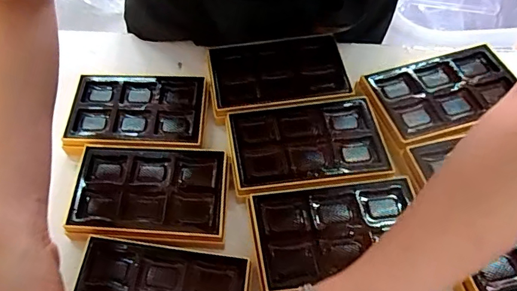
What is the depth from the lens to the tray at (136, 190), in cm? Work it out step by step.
Opposite edges: (73, 190), (225, 200)
Real size across the view ≈ 16.3 cm
Apparent size = sqrt((225 - 73)^2 + (200 - 190)^2) = 152 px
Focal length ≈ 440 px
Distance from the camera = focal length * real size / apparent size = 440 * 16.3 / 152 = 47.2 cm
